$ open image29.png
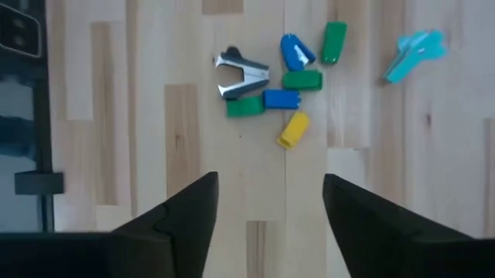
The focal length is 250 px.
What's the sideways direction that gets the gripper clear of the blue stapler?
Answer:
left
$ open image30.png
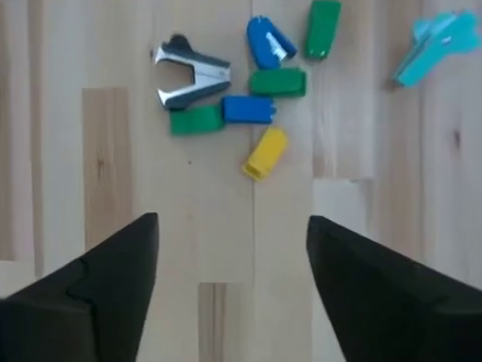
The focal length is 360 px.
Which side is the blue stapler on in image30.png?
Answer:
right
